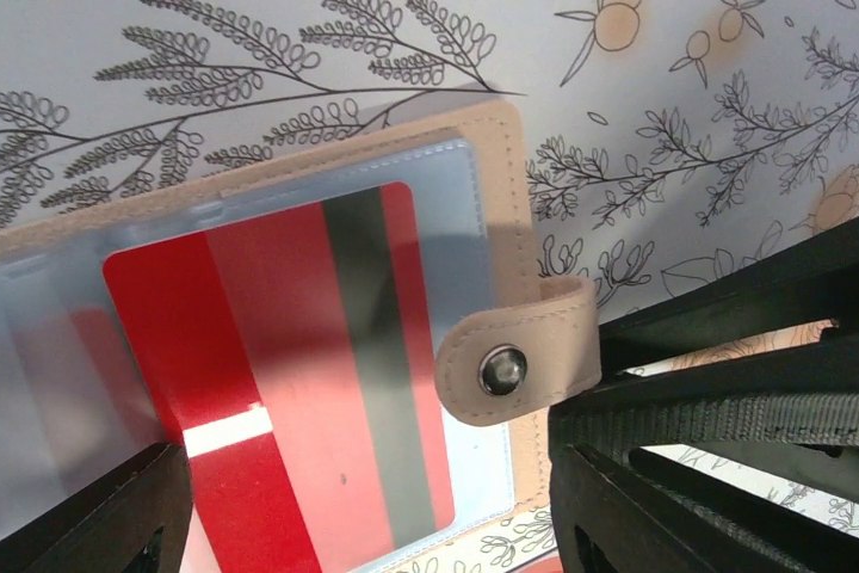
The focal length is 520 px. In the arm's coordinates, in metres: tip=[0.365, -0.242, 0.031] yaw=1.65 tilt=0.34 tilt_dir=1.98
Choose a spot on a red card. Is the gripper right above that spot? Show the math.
Red card: at (271, 305)
Spot straight below the gripper: (355, 436)
Error right in the image ≈ -0.015 m
Error up in the image ≈ 0.031 m
Image right, in the arm's axes = (cos(yaw), sin(yaw)) = (cos(1.65), sin(1.65)) = (-0.079, 0.997)
Image up, in the arm's axes = (-sin(yaw), cos(yaw)) = (-0.997, -0.079)
Move = error right · image right + error up · image up = -0.015 · (-0.079, 0.997) + 0.031 · (-0.997, -0.079) = (-0.030, -0.017) m
Target = tip + move = (0.365, -0.242) + (-0.030, -0.017) = (0.335, -0.259) m
Distance to move = √((-0.030)² + (-0.017)²) = 0.034 m
Lined up (within 0.02 m)? 0.034 ≥ 0.02, so no
